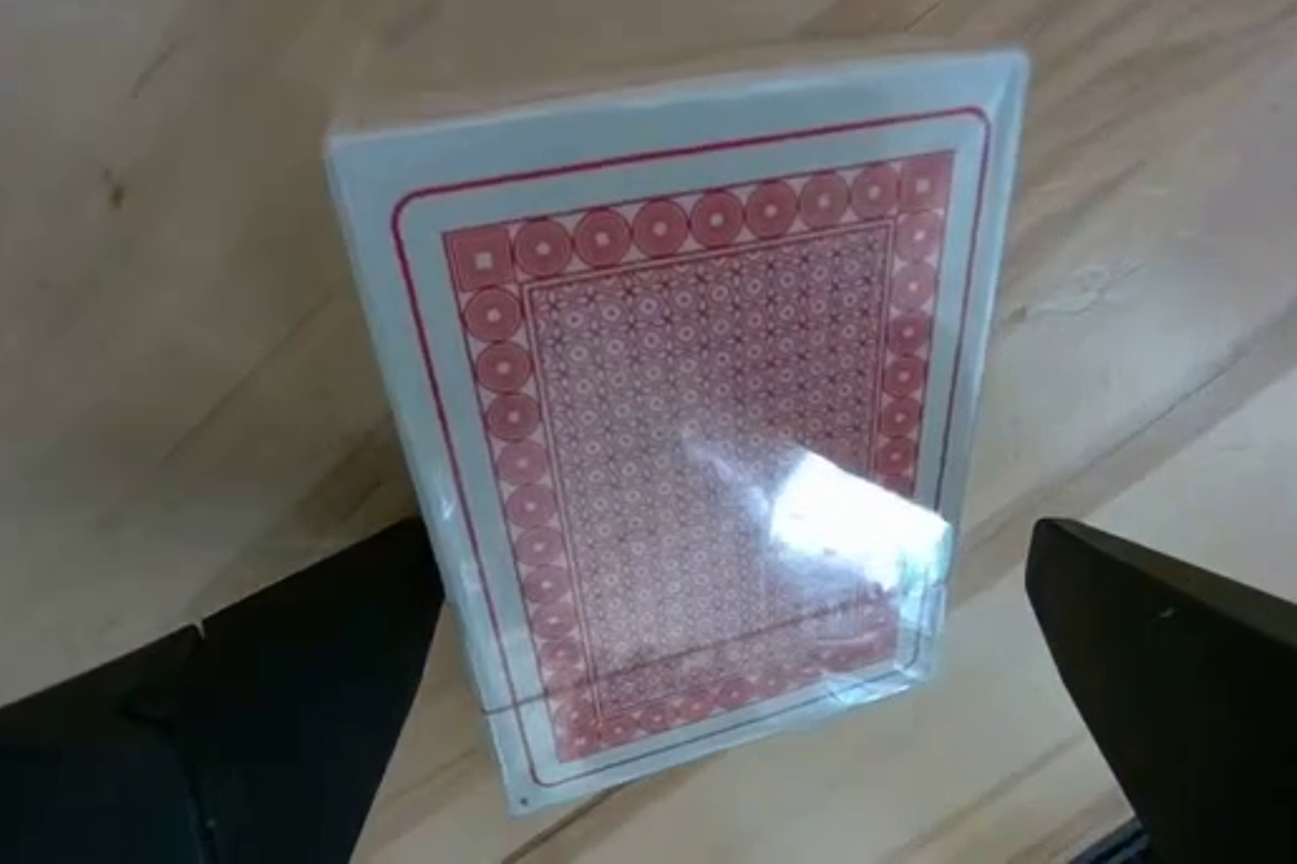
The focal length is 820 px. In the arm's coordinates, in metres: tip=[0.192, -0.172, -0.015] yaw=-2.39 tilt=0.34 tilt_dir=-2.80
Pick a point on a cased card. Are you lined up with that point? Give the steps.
Cased card: at (688, 411)
Spot straight below the gripper: (742, 560)
Offset right in the picture ~ -0.009 m
Offset up in the picture ~ 0.024 m
Picture right, in the arm's axes = (cos(yaw), sin(yaw)) = (cos(-2.39), sin(-2.39)) = (-0.731, -0.683)
Picture up, in the arm's axes = (-sin(yaw), cos(yaw)) = (0.683, -0.731)
Move = offset right * picture right + offset up * picture up = -0.009 * (-0.731, -0.683) + 0.024 * (0.683, -0.731) = (0.023, -0.011) m
Goal = tip + move = (0.192, -0.172) + (0.023, -0.011) = (0.215, -0.183) m
Distance to move = sqrt(0.023**2 + (-0.011)**2) = 0.025 m
Lined up (within 0.02 m)? 0.025 >= 0.02, so no
